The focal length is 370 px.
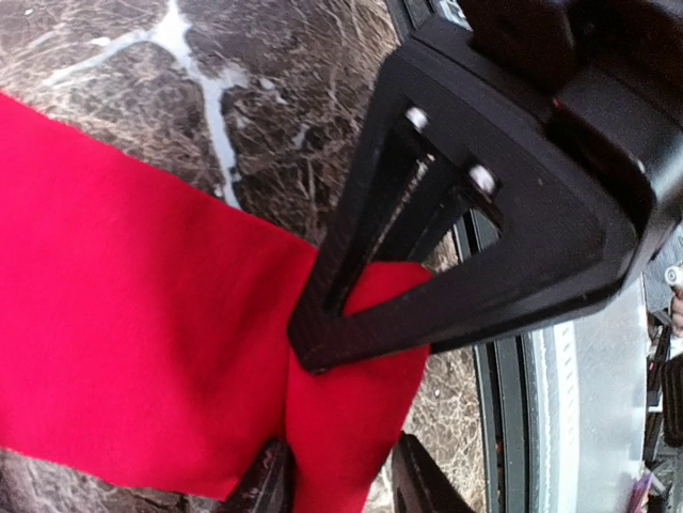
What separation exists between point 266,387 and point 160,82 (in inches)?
3.68

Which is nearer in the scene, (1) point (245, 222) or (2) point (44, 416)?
(2) point (44, 416)

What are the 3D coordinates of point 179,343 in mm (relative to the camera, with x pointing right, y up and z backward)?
(-37, -21, -82)

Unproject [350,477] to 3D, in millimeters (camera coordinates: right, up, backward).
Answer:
(5, -57, -83)

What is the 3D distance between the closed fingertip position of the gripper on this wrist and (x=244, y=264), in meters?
0.056

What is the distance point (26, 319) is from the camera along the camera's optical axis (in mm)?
63

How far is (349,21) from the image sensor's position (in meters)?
0.144

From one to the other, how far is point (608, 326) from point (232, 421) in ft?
1.164

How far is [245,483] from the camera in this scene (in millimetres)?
64

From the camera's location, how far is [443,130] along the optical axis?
0.217ft

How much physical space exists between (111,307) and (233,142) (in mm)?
59

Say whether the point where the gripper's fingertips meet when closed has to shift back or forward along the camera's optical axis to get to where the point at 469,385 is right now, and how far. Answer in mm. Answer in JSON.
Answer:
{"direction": "forward", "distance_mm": 58}

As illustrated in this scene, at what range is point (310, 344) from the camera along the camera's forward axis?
0.090m

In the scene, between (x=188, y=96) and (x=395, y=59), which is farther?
(x=188, y=96)

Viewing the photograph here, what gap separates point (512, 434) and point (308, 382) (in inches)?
5.54

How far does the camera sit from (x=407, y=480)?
7.0 cm

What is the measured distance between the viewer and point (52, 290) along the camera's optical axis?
0.067 m

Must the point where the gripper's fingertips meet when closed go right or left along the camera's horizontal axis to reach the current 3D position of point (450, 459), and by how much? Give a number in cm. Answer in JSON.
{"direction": "right", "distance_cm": 4.9}

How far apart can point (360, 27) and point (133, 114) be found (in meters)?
0.113

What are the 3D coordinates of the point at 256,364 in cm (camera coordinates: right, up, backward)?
(-2.0, -2.9, -9.4)

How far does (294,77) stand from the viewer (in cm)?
12.1

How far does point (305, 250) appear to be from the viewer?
0.351 feet

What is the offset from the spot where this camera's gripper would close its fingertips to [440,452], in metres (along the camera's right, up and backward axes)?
(0.042, -0.029, -0.043)

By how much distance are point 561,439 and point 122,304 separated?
0.869 ft
